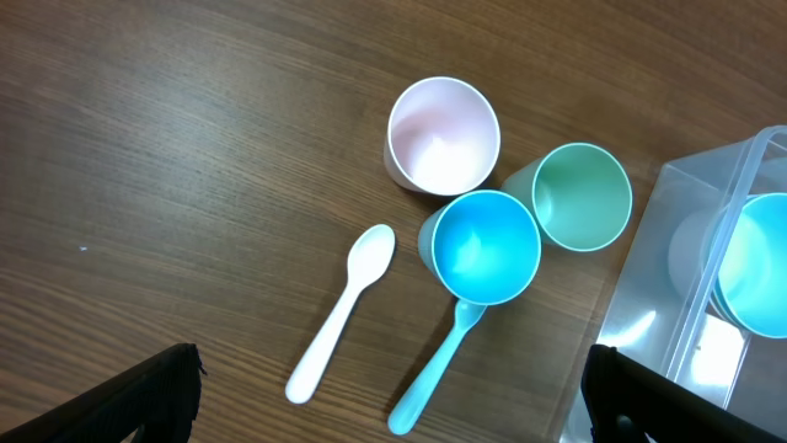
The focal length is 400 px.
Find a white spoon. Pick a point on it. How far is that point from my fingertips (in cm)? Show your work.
Where the fingertips would meet: pixel (390, 364), depth ≈ 9.5 cm
White spoon: pixel (373, 247), depth ≈ 32.8 cm
Forward = object depth - fingertip depth = 32.8 - 9.5 = 23.3 cm
Right of the fingertips ≈ -1.6 cm
Down from the fingertips ≈ -1.3 cm
Straight-line distance = sqrt(forward^2 + right^2 + down^2) = sqrt(23.3^2 + (-1.6)^2 + (-1.3)^2) = 23.4 cm
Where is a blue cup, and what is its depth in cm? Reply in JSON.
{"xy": [480, 238], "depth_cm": 33.4}
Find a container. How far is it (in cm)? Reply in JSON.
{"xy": [665, 327], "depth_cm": 29.3}
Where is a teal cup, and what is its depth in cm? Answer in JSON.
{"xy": [572, 186], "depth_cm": 33.3}
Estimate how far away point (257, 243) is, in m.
0.320
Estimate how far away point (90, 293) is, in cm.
29.9
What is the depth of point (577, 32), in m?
0.372
